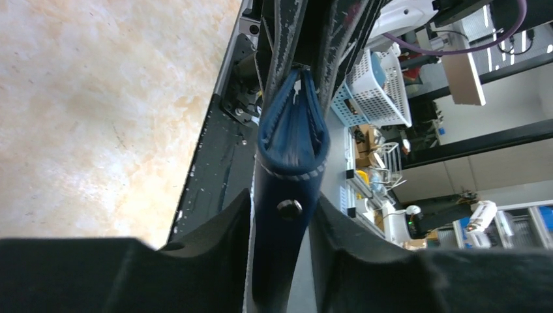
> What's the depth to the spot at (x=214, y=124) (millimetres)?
Roughly 437 mm.
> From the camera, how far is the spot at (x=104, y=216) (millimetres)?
Roughly 275 mm.
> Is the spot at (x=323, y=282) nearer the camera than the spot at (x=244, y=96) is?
Yes.
